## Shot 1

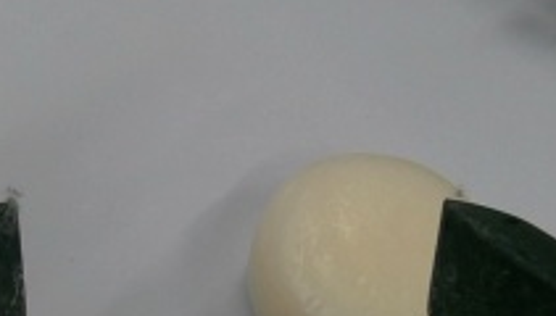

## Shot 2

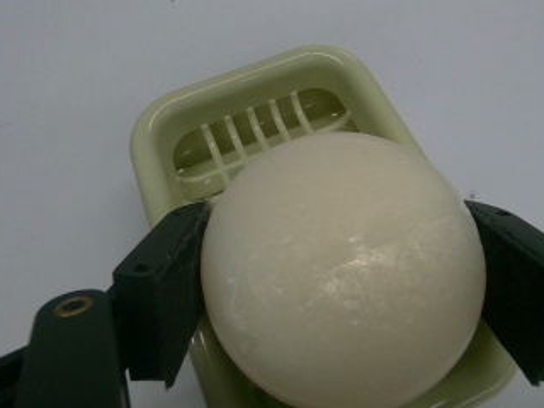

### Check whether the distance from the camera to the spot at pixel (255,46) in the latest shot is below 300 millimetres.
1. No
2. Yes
2

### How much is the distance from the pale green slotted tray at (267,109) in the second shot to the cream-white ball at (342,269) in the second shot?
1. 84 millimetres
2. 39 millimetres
1

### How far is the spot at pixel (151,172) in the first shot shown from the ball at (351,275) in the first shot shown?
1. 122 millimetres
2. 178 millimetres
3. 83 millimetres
3

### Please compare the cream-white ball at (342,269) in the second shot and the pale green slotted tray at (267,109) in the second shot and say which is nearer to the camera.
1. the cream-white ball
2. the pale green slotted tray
1

